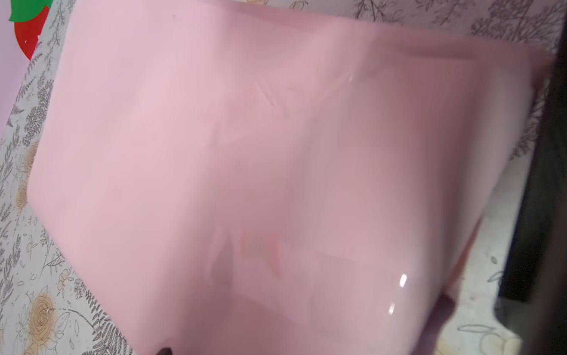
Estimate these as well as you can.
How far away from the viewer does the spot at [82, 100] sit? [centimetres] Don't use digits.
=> Fifteen centimetres
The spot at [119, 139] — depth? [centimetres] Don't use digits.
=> Thirteen centimetres
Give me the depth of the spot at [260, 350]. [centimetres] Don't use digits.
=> Eight centimetres
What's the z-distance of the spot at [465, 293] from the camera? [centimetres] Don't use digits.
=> Thirteen centimetres
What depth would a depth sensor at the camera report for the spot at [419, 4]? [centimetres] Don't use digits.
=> Seventeen centimetres
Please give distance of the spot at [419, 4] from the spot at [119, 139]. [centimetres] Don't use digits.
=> Seventeen centimetres
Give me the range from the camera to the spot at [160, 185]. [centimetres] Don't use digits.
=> Eleven centimetres
